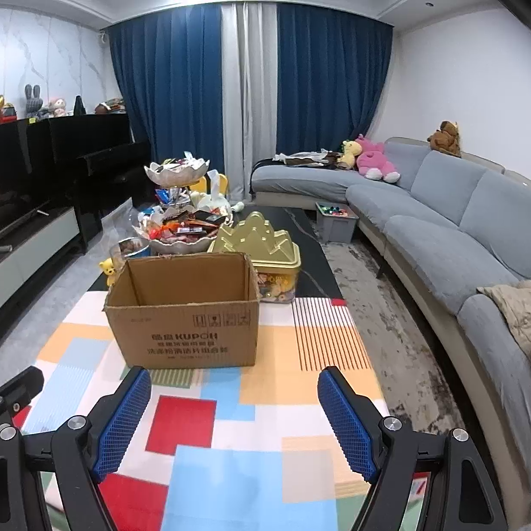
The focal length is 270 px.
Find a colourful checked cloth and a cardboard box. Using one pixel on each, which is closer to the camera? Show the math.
Colourful checked cloth: at (234, 464), depth ≈ 31.3 cm
Cardboard box: at (174, 311), depth ≈ 36.6 cm
Comparison: 31.3 < 36.6
Answer: colourful checked cloth
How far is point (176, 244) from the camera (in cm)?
62.8
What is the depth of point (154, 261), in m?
0.481
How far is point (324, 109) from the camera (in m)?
2.119
